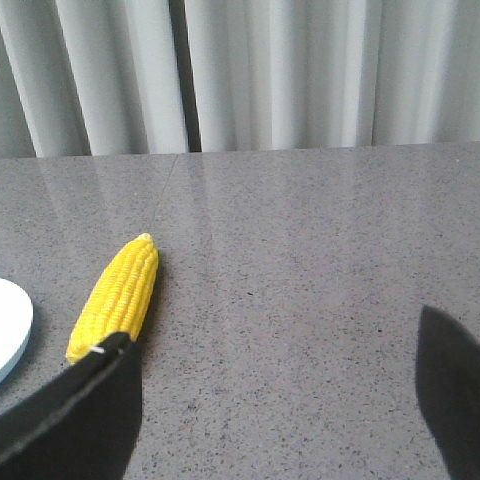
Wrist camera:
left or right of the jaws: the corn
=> left
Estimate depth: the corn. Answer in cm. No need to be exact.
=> 39 cm
